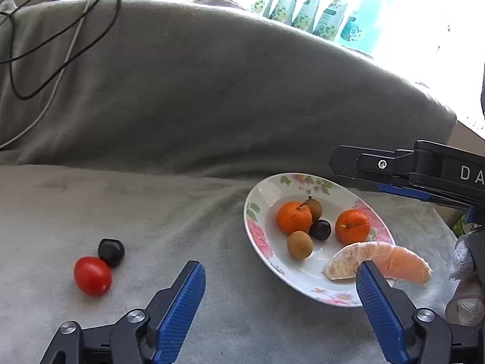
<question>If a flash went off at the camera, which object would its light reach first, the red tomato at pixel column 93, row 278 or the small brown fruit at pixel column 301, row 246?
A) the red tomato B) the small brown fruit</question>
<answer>A</answer>
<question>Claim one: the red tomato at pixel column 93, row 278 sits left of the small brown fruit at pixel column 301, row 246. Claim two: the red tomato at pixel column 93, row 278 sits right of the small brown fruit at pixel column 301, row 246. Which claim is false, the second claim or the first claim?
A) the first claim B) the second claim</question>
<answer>B</answer>
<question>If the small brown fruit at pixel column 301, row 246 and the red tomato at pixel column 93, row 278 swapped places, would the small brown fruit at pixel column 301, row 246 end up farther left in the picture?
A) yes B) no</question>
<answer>A</answer>
